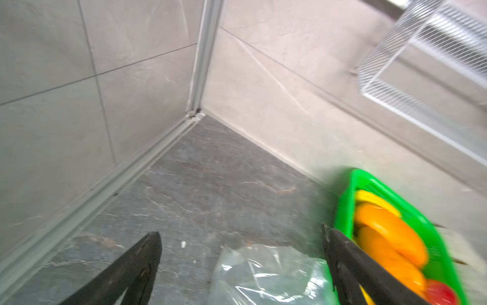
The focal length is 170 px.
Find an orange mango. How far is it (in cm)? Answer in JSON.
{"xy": [374, 217], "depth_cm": 37.3}
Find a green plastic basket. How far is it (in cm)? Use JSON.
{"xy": [438, 270], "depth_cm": 39.2}
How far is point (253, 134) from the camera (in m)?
0.57
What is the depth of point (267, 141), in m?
0.56
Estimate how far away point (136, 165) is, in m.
0.37
